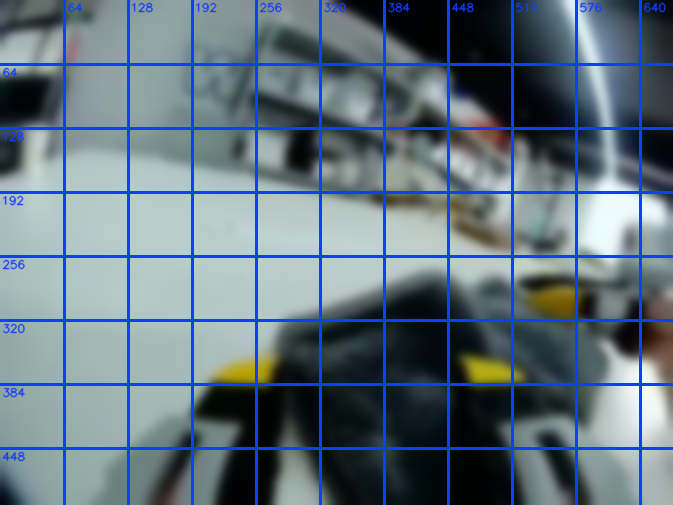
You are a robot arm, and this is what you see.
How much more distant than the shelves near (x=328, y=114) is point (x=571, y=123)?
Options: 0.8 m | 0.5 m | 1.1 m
0.8 m
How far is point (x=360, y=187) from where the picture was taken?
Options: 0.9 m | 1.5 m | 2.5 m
2.5 m
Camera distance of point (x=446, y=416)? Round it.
0.1 m
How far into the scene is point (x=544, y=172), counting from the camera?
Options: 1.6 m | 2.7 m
1.6 m
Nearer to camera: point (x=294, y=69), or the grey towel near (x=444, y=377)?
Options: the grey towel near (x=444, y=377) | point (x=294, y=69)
the grey towel near (x=444, y=377)
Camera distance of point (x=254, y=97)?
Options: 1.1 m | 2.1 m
2.1 m
